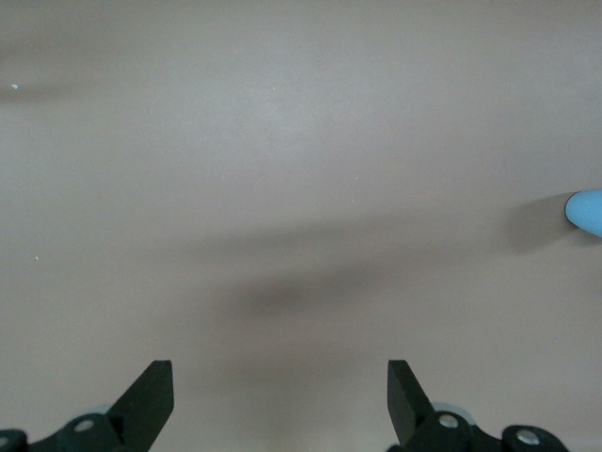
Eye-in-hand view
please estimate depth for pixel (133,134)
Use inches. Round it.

It's roughly 20 in from the lens.

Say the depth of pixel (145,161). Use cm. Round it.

That's 53 cm.

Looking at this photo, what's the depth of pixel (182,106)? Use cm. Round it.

Somewhere near 51 cm.

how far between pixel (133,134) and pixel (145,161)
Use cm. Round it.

It comes to 4 cm.

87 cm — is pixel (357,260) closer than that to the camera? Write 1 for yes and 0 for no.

1

